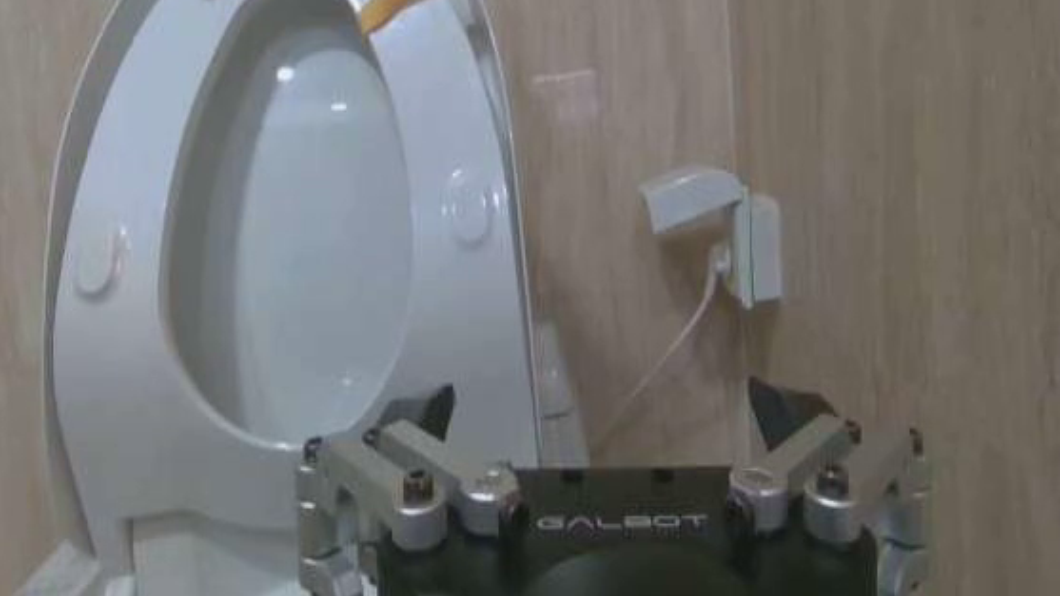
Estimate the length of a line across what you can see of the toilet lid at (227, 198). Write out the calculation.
Physical size ≈ 36.5 cm
Edges: (52, 217), (510, 170)
Size in pixels = sqrt((510 - 52)^2 + (217 - 170)^2) = 460 px
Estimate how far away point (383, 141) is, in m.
0.56
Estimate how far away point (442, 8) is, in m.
0.52
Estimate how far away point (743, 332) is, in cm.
79.7
